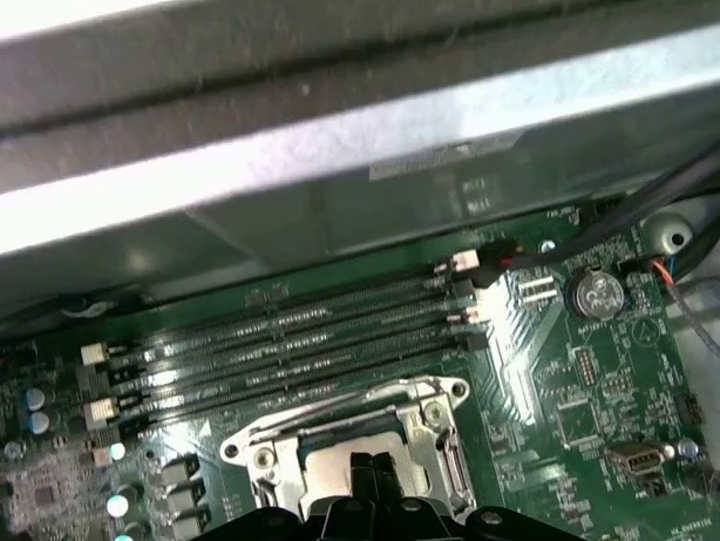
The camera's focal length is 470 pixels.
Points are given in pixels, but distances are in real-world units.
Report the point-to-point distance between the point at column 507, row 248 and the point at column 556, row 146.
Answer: 7.7 centimetres.
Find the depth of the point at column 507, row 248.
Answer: 17.7 centimetres.
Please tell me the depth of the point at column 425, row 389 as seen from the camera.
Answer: 18.6 centimetres.
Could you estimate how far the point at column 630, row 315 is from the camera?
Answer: 19.7 centimetres.
